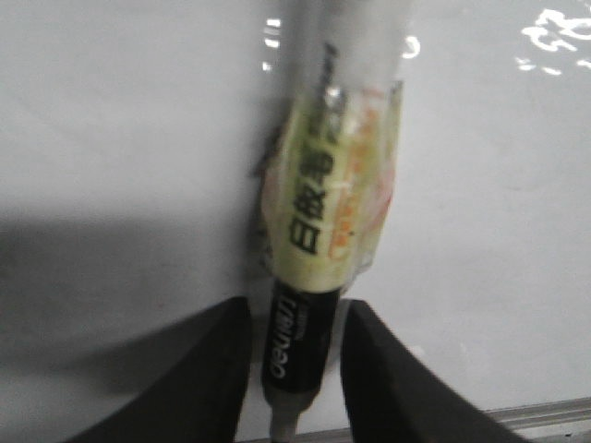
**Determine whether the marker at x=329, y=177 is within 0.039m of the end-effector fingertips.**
No.

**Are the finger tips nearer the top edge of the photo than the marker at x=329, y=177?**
No.

